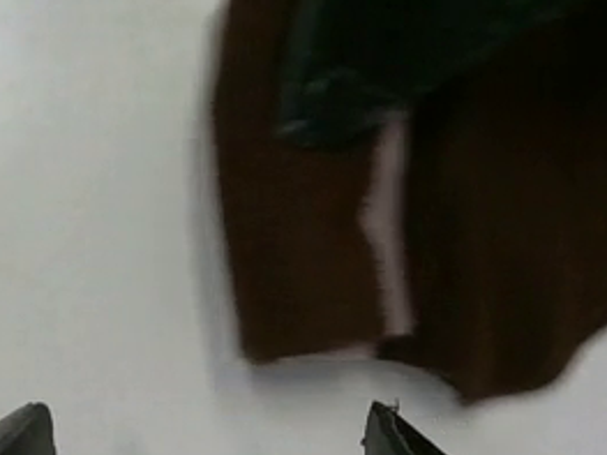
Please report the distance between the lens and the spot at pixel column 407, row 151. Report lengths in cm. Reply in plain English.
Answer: The estimated depth of the spot at pixel column 407, row 151 from the camera is 20.8 cm.
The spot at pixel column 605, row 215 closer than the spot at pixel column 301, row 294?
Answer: nope
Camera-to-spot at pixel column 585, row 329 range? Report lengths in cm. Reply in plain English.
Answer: The distance between the lens and the spot at pixel column 585, row 329 is 21.8 cm.
